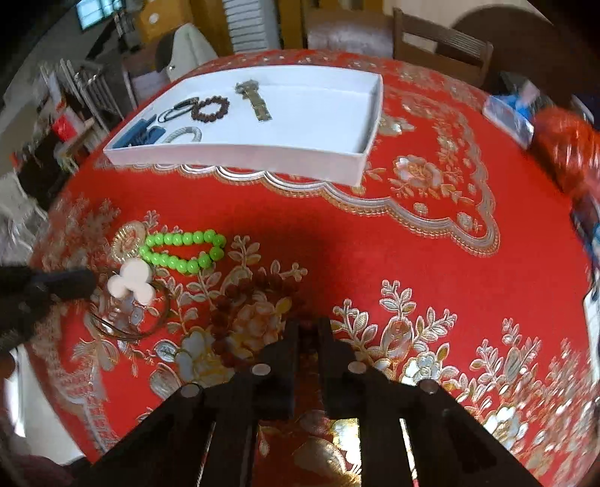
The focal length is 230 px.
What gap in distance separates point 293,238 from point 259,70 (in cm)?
30.2

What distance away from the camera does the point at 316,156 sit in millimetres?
151

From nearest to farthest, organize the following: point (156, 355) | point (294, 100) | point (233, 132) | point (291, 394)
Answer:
point (291, 394) → point (156, 355) → point (233, 132) → point (294, 100)

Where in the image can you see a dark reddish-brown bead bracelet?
(240, 300)

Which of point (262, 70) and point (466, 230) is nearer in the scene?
point (466, 230)

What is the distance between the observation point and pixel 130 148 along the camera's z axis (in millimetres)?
181

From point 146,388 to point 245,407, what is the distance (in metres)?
0.111

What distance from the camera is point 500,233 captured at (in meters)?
0.148

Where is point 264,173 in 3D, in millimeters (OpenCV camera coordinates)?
(-32, -78, 183)

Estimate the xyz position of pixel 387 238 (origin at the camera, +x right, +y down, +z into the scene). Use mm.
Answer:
(58, -19, 151)

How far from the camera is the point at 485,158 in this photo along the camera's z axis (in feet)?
0.625

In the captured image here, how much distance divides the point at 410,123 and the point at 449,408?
0.282 metres

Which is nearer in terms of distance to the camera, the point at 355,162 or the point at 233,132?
the point at 355,162

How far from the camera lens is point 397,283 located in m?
0.137

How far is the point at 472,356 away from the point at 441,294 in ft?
0.159

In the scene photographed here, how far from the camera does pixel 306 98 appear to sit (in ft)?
0.784

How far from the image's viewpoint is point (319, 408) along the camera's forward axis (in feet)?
0.360

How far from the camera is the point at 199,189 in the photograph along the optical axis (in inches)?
7.17
